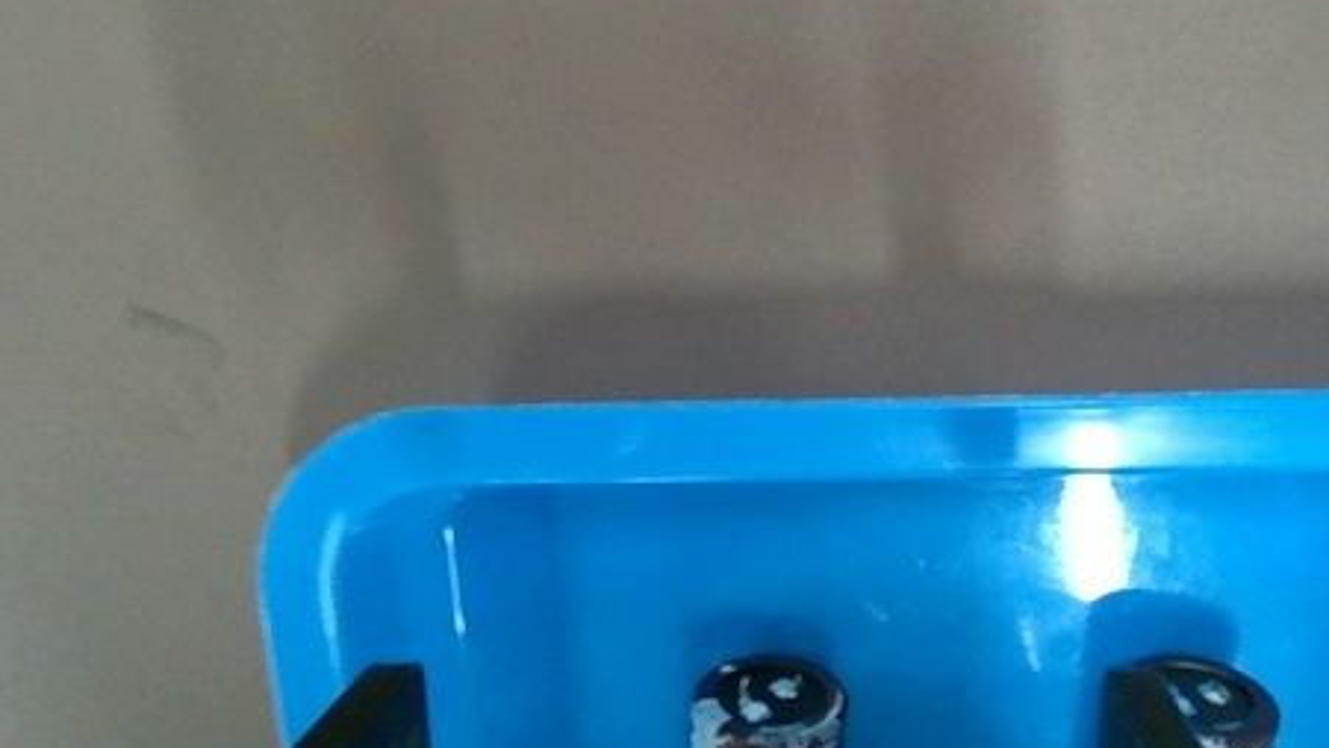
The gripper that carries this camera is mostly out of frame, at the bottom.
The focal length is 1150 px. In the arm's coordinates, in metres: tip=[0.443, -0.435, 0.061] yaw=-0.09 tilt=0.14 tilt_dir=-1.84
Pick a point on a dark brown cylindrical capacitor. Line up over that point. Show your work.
Dark brown cylindrical capacitor: at (770, 714)
Going straight down, the gripper lands at: (791, 542)
Offset right in the image ~ -0.004 m
Offset up in the image ~ -0.024 m
Image right, in the arm's axes = (cos(yaw), sin(yaw)) = (cos(-0.09), sin(-0.09)) = (0.996, -0.090)
Image up, in the arm's axes = (-sin(yaw), cos(yaw)) = (0.090, 0.996)
Move = offset right * image right + offset up * image up = -0.004 * (0.996, -0.090) + (-0.024) * (0.090, 0.996) = (-0.006, -0.024) m
New position = tip + move = (0.443, -0.435) + (-0.006, -0.024) = (0.437, -0.459) m
Length of the move = sqrt((-0.006)**2 + (-0.024)**2) = 0.025 m
Lined up before the move (within 0.02 m)? 0.025 >= 0.02, so no
